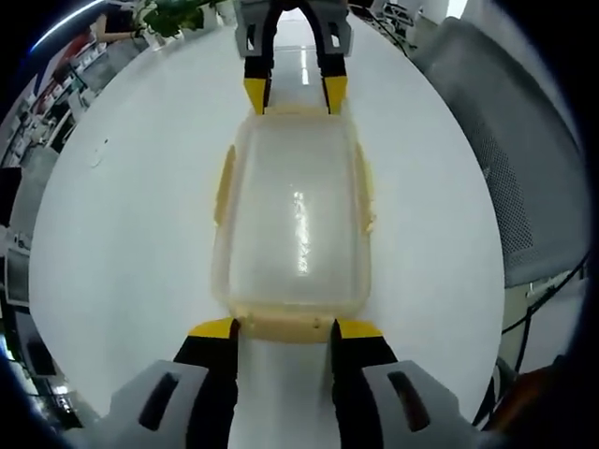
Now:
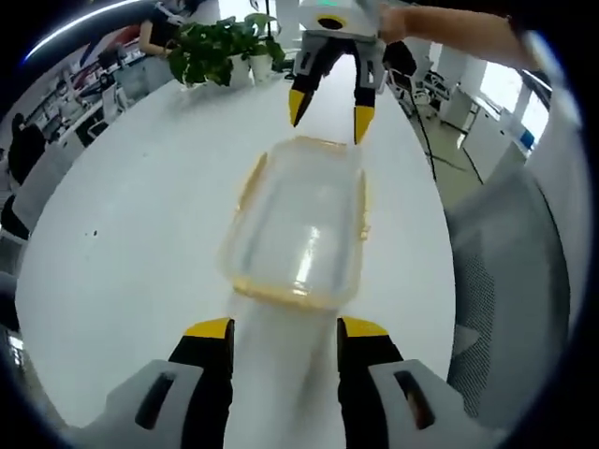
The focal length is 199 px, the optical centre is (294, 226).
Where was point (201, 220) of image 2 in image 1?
[212, 76]
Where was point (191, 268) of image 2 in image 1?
[210, 96]
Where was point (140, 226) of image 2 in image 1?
[153, 106]
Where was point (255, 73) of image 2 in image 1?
[223, 15]
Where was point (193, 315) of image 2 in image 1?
[216, 116]
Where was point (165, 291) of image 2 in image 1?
[185, 118]
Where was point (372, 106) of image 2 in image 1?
moved
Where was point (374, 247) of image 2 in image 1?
[356, 63]
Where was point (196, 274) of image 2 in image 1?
[215, 96]
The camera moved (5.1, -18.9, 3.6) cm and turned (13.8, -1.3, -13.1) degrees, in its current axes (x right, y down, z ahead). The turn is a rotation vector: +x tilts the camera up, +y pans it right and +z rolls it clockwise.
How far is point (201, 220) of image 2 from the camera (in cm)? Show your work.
Match in image 1: (212, 76)
Lens distortion: too large to triangulate
Depth ≈ 24.4 cm
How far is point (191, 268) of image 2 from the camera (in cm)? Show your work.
Match in image 1: (210, 96)
Lens distortion: too large to triangulate
Depth ≈ 20.8 cm
